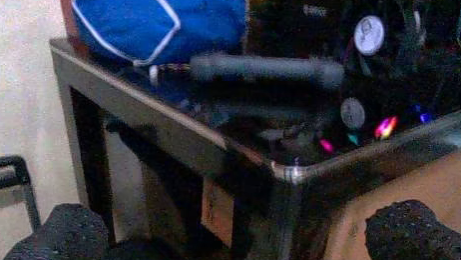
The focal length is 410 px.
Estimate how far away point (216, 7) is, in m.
0.62
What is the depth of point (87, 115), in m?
0.86
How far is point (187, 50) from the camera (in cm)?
60.2
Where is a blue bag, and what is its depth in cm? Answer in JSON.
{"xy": [147, 8], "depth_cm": 58.5}
